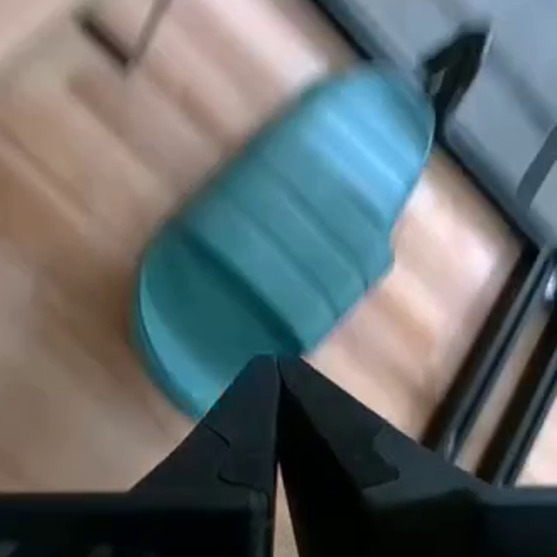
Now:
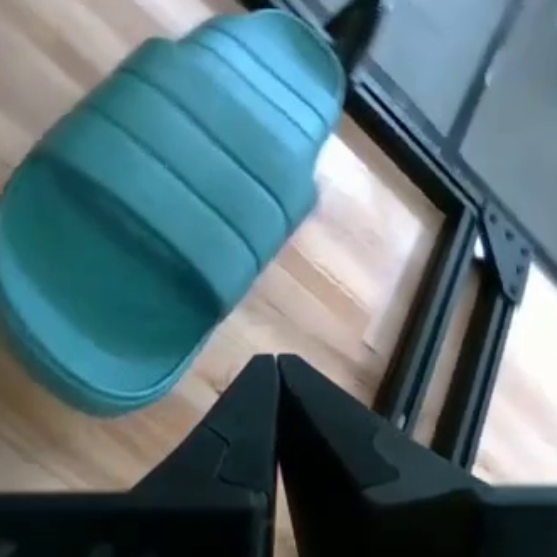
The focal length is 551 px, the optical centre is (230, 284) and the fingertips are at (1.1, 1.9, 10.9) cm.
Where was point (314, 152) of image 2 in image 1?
[397, 211]
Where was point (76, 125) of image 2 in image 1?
[207, 203]
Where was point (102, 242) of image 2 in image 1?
[218, 294]
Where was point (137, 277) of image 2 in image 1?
[242, 323]
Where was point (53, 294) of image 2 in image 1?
[180, 331]
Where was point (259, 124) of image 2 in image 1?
[350, 202]
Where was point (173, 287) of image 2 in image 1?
[268, 333]
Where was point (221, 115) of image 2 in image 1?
[324, 197]
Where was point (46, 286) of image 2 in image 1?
[175, 324]
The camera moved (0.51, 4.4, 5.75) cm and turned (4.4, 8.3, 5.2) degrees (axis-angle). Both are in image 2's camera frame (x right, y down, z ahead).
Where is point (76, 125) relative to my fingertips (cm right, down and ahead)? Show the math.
Match in image 1: (207, 203)
Lens distortion: small
Without the rotation = (207, 203) rotated by (-4.4, -8.3, -5.2) degrees = (121, 251)
Disparity in y = 251 - 125 = 126 px
Pixels from centre = 251 - 284 = -33 px
Depth = (focal length · move down - pixels from centre · move ahead) / disparity = (551 · 4.4 - (-33) · 5.75) / 126 = (2424.4 - (-189.75)) / 126 = 2614.15 / 126 = 20.7 cm
Right of the camera = (x - centre x) · depth / focal length = (76 - 230) · 20.7 / 551 = -5.8 cm
Down from the camera = (y - centre y) · depth / focal length = (125 - 284) · 20.7 / 551 = -6.0 cm
From the fingertips = (right, down, depth) - fingertips = (-5.8, -6.0, 20.7) - (1.1, 1.9, 10.9) = (-6.9, -7.9, 9.8) cm
Would the fingertips close on that exact spot? no
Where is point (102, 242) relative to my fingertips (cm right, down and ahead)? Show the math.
Match in image 1: (218, 294)
Lens distortion: small
Without the rotation = (218, 294) rotated by (-4.4, -8.3, -5.2) degrees = (140, 342)
Disparity in y = 342 - 242 = 100 px
Pixels from centre = 342 - 284 = 58 px
Depth = (focal length · move down - pixels from centre · move ahead) / disparity = (551 · 4.4 - 58 · 5.75) / 100 = (2424.4 - 333.5) / 100 = 2090.9 / 100 = 20.9 cm
Right of the camera = (x - centre x) · depth / focal length = (102 - 230) · 20.9 / 551 = -4.9 cm
Down from the camera = (y - centre y) · depth / focal length = (242 - 284) · 20.9 / 551 = -1.6 cm
From the fingertips = (right, down, depth) - fingertips = (-4.9, -1.6, 20.9) - (1.1, 1.9, 10.9) = (-6.0, -3.5, 10.0) cm
Would the fingertips close on that exact spot? no
